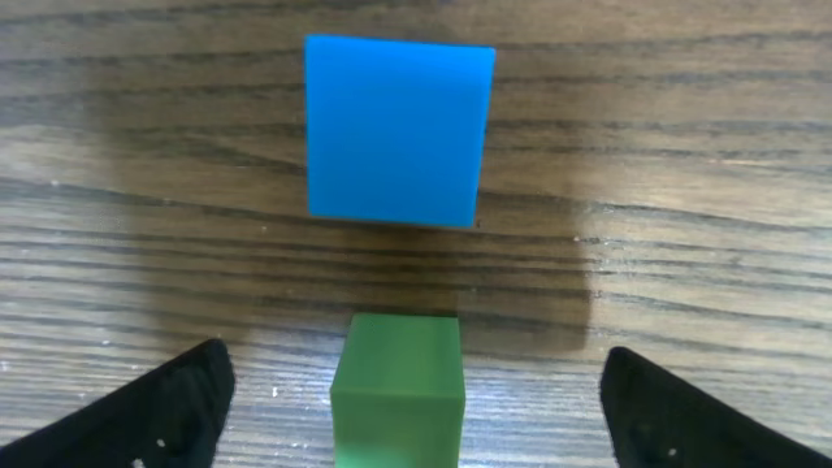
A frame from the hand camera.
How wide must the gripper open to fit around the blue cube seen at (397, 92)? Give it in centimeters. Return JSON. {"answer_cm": 2.7}
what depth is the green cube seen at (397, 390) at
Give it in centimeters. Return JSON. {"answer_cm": 8.1}
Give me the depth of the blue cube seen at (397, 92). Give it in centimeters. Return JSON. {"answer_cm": 6.3}
